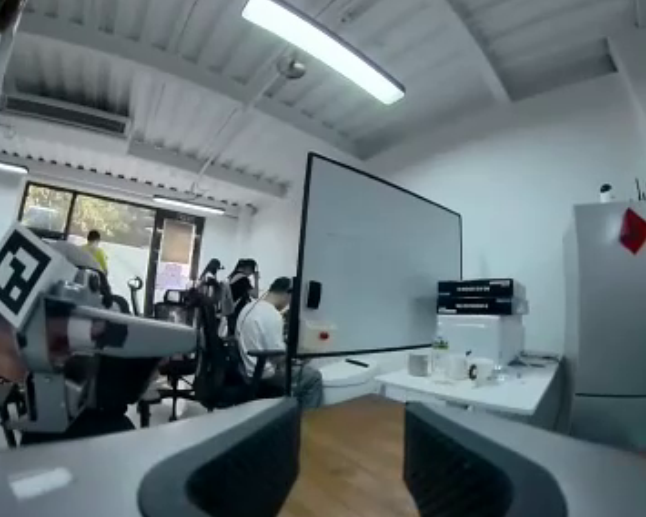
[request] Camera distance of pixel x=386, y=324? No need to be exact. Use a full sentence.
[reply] Relative to the camera, pixel x=386, y=324 sits at a depth of 1.3 meters.
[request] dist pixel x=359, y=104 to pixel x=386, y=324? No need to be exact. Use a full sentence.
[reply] A straight line from pixel x=359, y=104 to pixel x=386, y=324 would be 2.2 meters long.
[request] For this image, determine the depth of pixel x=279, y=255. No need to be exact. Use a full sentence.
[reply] Relative to the camera, pixel x=279, y=255 sits at a depth of 4.3 meters.
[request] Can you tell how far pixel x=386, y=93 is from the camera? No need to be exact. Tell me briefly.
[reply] In camera coordinates, pixel x=386, y=93 has a depth of 1.8 meters.
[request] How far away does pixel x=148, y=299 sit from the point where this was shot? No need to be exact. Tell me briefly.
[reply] The camera depth at pixel x=148, y=299 is 4.4 meters.
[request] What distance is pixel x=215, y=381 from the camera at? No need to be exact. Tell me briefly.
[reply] The range from the camera to pixel x=215, y=381 is 1.6 meters.
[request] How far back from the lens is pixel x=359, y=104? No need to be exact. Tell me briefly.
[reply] Pixel x=359, y=104 appears at a camera distance of 2.5 meters.
